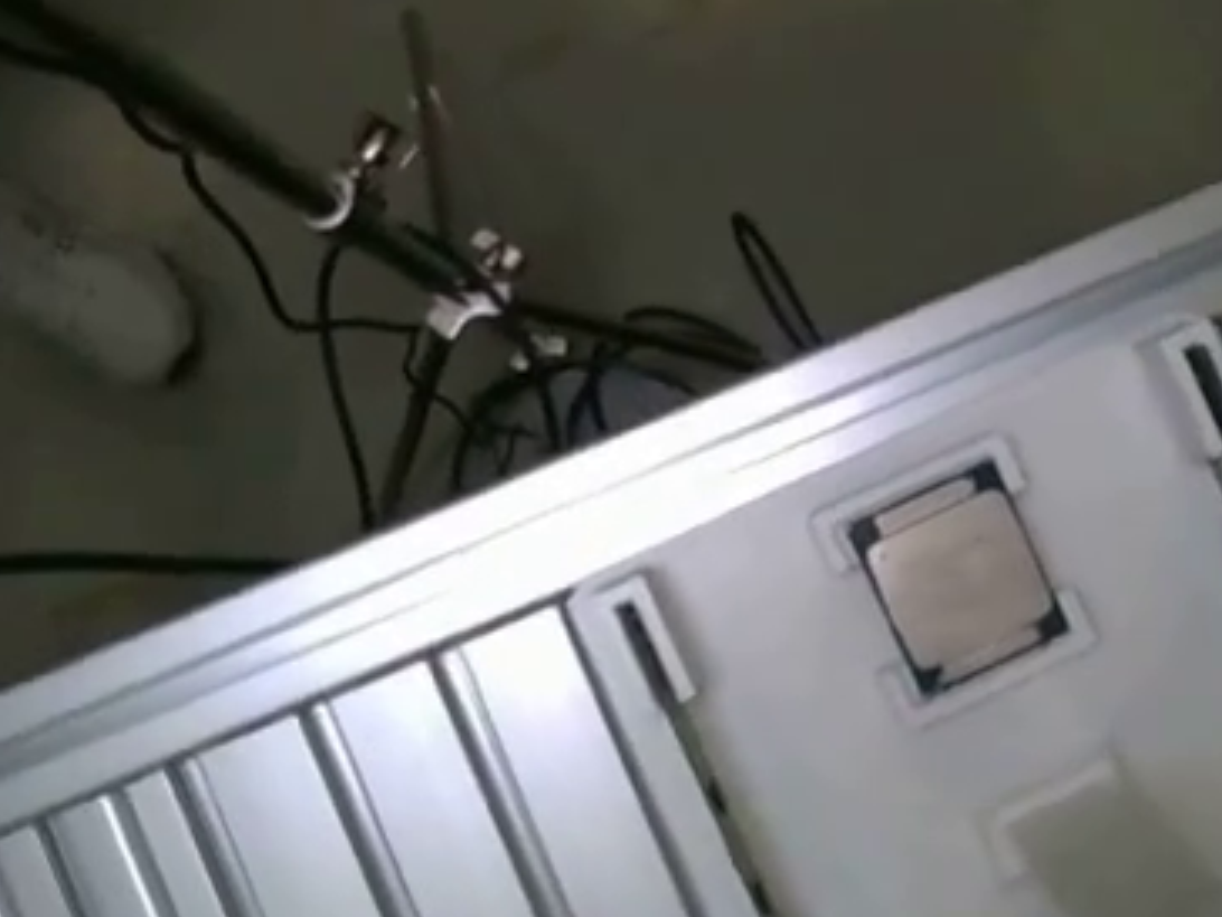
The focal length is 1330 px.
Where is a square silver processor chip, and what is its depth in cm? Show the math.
Position in the image: (951, 559)
Opposite edges: (918, 496), (997, 667)
Size in pixels = sqrt((997 - 918)^2 + (667 - 496)^2) = 188 px
True size ≈ 5.1 cm
Depth = focal length * true size / size in pixels = 1330 * 5.1 / 188 = 36.1 cm
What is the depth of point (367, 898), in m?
0.369
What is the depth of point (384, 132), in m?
0.559
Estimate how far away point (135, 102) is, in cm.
36.7
